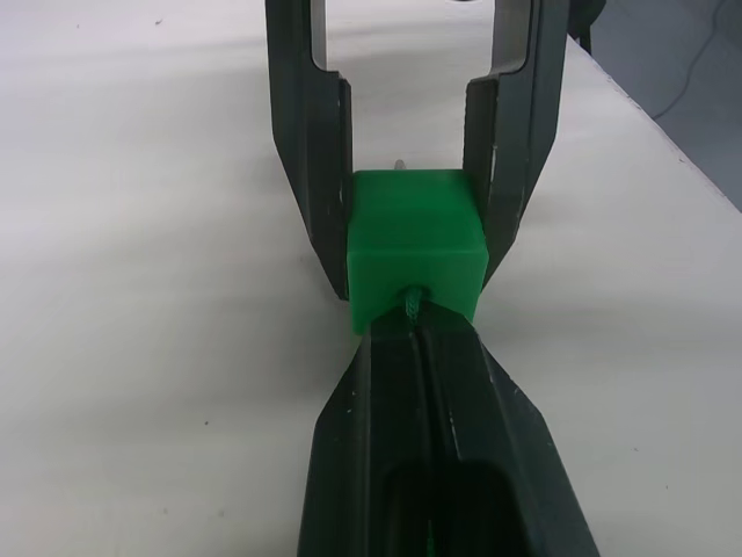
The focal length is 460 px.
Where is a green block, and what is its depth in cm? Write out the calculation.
Pixel: (415, 234)
Opposite edges: (347, 253), (485, 243)
Size in the image = sqrt((485 - 347)^2 + (253 - 243)^2) = 138 px
Physical size ≈ 2.6 cm
Depth = focal length * physical size / size in the image = 460 * 2.6 / 138 = 8.7 cm
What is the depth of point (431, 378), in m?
0.073
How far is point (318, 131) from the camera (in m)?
0.090
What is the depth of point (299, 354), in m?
0.107
